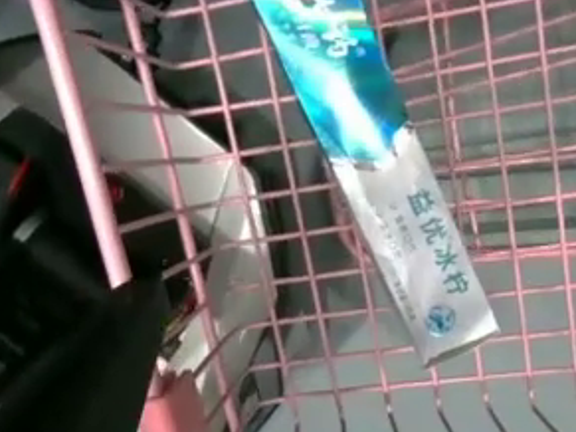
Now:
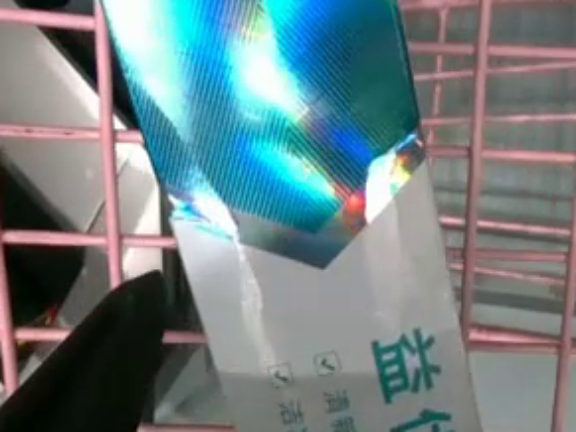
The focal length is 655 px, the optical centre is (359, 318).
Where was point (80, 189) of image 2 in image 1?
[201, 198]
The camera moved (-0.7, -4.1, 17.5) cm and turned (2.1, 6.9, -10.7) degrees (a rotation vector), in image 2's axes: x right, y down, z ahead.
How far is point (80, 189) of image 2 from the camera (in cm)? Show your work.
Same point in image 1: (201, 198)
Lens distortion: small
Without the rotation = (201, 198) rotated by (-2.1, -6.9, 10.7) degrees = (140, 183)
Parallax in x = 140 - 80 = 60 px
Pixels from centre = 140 - 359 = -219 px
Depth = (focal length × move right - pixels from centre × move ahead) / parallax = (655 × (-0.7) - (-219) × 17.5) / 60 = (-458.5 - (-3832.5)) / 60 = 3374 / 60 = 56.2 cm
